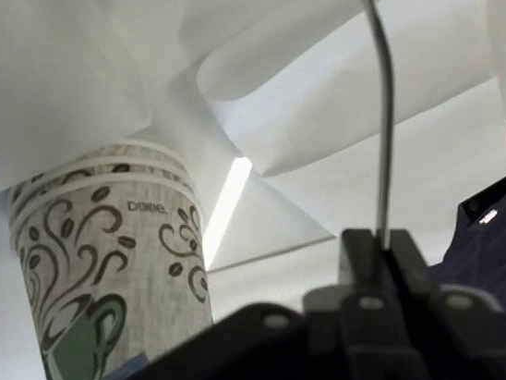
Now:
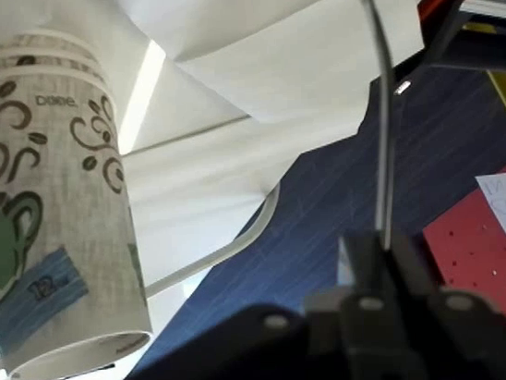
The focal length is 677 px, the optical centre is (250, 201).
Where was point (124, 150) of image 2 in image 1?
[207, 263]
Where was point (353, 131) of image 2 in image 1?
[438, 259]
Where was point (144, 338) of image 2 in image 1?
out of view
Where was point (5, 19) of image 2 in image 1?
[106, 124]
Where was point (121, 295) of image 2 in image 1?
out of view
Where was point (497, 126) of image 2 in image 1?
out of view
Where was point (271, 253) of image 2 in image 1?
out of view
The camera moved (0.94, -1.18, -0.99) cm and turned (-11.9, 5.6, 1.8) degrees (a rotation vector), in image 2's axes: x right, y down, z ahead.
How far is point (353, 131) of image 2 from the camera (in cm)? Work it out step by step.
Same point in image 1: (438, 259)
Lens distortion: small
Corrected for the turn = (438, 259) rotated by (11.9, -5.6, -1.8) degrees = (368, 113)
Shift in y = 113 - 131 = -18 px
Pixels from centre = 113 - 201 = -88 px
Depth = (focal length * move down - pixels from centre * move ahead) / shift = (677 * (-1.18) - (-88) * (-0.99)) / (-18) = (-798.86 - 87.12) / (-18) = -885.98 / (-18) = 49.2 cm
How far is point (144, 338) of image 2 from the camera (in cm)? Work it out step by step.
Same point in image 1: out of view, so can't triangulate
Depth by eye: about 29.7 cm
